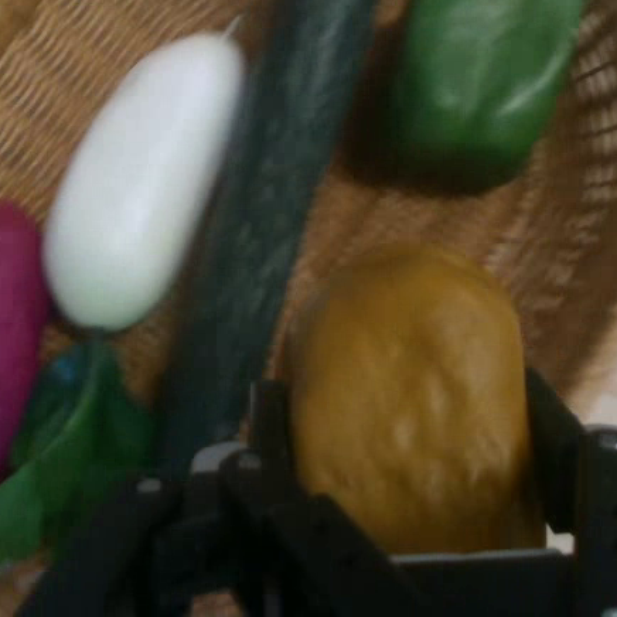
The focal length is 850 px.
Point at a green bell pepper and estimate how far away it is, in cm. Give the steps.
Location: (487, 58)
Edge pixels: (398, 42), (555, 106)
Apparent size = sqrt((555 - 398)^2 + (106 - 42)^2) = 170 px
Physical size: about 6.2 cm
Depth = focal length * physical size / apparent size = 850 * 6.2 / 170 = 31.0 cm
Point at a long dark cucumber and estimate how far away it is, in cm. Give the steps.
Location: (266, 205)
Edge pixels: (220, 188), (306, 216)
Apparent size = sqrt((306 - 220)^2 + (216 - 188)^2) = 90 px
Physical size: about 3.6 cm
Depth = focal length * physical size / apparent size = 850 * 3.6 / 90 = 34.0 cm
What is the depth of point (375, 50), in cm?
36.9
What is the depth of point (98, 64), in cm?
38.7
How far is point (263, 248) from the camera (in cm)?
33.1
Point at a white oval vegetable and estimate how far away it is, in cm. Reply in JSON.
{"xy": [142, 186], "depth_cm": 33.8}
